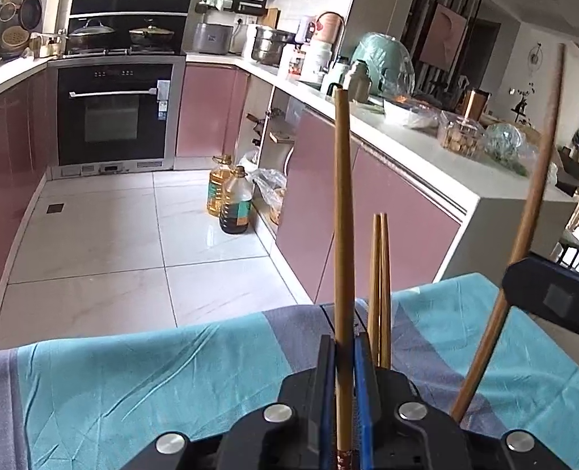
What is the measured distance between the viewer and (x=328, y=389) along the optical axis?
90 millimetres

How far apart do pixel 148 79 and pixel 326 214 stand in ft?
4.923

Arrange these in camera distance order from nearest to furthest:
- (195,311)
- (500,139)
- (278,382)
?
(278,382) → (500,139) → (195,311)

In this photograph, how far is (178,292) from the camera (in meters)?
1.376

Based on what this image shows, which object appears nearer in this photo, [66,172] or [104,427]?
[104,427]

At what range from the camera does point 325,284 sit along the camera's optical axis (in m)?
1.187

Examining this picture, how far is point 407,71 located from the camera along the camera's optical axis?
1.459 meters

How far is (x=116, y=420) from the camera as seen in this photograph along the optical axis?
230 mm

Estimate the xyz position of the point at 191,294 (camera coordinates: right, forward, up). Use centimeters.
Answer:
(-40.3, 138.2, -23.6)

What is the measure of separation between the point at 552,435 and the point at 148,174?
7.776 ft

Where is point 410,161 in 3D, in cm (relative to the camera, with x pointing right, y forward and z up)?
(27.2, 75.6, 17.2)

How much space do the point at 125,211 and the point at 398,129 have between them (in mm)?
1487

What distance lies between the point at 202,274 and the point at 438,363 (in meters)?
1.275

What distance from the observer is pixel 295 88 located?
126.9 cm

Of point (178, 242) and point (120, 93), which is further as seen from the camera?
point (120, 93)

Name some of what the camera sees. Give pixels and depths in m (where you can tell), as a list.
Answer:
- light bamboo chopstick (343, 241)
- black oven (114, 115): 1.896 m

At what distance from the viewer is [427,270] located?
2.404ft

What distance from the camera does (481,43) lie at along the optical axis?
122.59 inches
